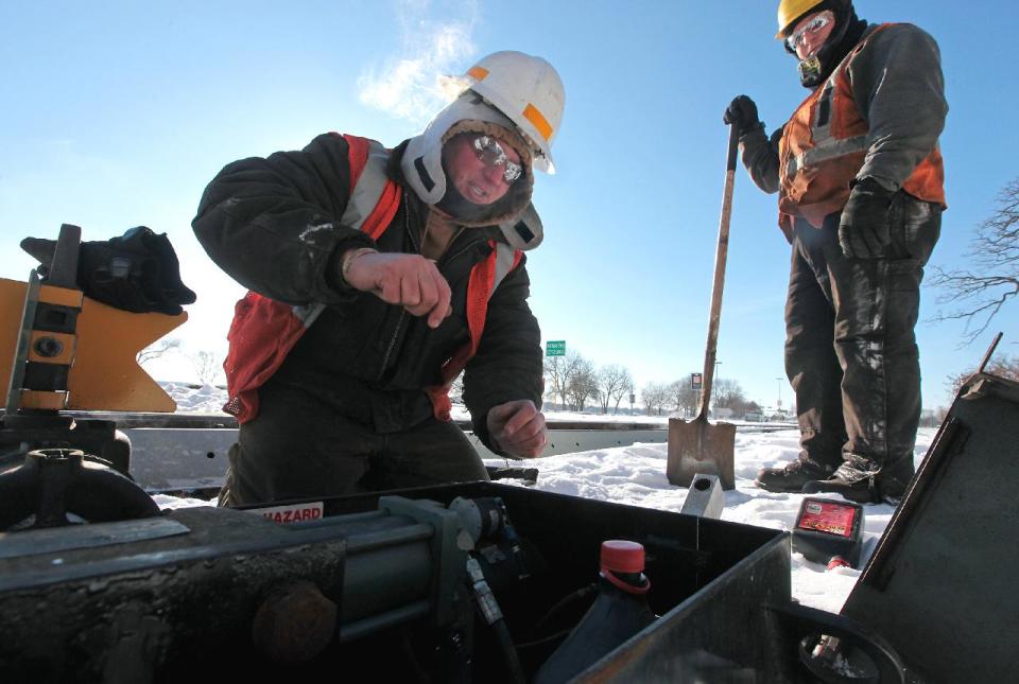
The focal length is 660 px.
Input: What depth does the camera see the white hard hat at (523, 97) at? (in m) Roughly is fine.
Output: 1.3
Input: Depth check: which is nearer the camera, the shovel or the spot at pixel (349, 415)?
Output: spot at pixel (349, 415)
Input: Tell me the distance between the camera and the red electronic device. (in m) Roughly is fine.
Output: 1.3
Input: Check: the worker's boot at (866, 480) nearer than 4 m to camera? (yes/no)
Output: yes
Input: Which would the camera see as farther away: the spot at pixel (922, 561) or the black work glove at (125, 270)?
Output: black work glove at (125, 270)
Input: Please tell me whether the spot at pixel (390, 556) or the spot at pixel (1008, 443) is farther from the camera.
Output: spot at pixel (1008, 443)
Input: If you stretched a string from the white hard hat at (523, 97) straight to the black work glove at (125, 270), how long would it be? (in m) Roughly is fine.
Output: 0.8
